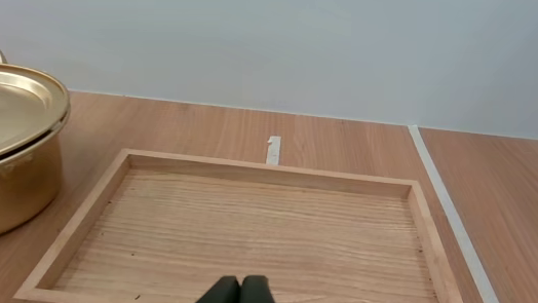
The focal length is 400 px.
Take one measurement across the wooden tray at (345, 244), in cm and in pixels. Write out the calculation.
Physical span ≈ 26.0 cm
Edge pixels: (59, 235), (453, 277)
Span in pixels = √((453 − 59)² + (277 − 235)²) = 396 px
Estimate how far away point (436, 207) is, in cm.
35.9
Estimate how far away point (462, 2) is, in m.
0.40
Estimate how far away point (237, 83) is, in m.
0.46
